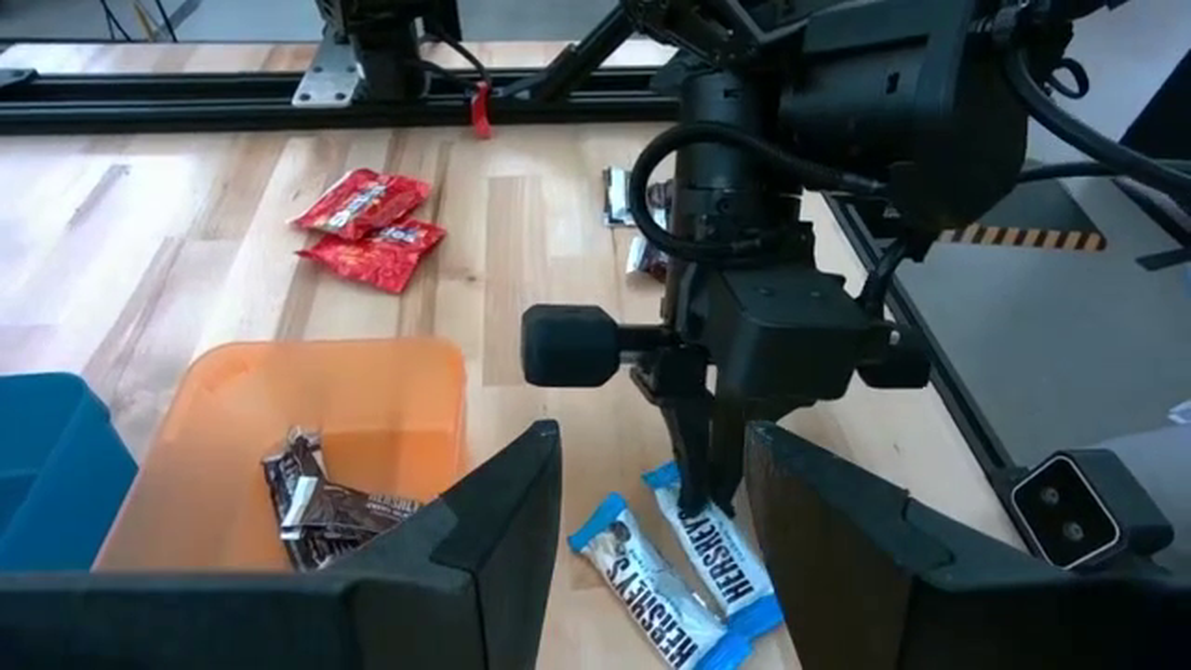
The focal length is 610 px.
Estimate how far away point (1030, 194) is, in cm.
191.9
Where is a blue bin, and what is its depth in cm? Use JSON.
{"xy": [67, 466], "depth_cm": 25.0}
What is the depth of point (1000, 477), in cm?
32.1
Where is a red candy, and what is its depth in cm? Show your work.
Position in the image: (369, 198)
Opposite edges: (307, 229), (408, 178)
Apparent size = √((408 - 307)² + (229 - 178)²) = 113 px
True size ≈ 8.7 cm
Distance from the camera = focal length · true size / apparent size = 610 · 8.7 / 113 = 47.0 cm
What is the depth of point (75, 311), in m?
0.383
